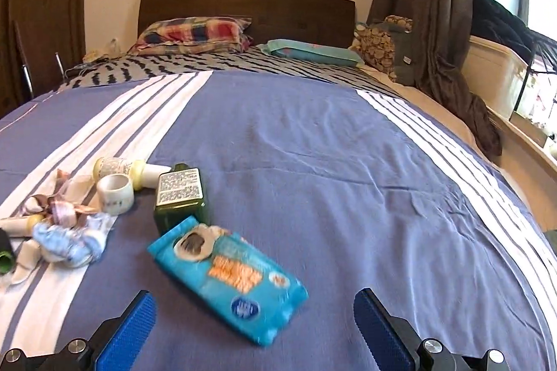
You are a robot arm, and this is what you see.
the teal wipes pack, width
Answer: The span of the teal wipes pack from edge to edge is 0.043 meters.
Camera-wise, the teal wipes pack or the dark green bottle, which is closer?
Answer: Depth-wise, of the teal wipes pack and the dark green bottle, the nearer is the teal wipes pack.
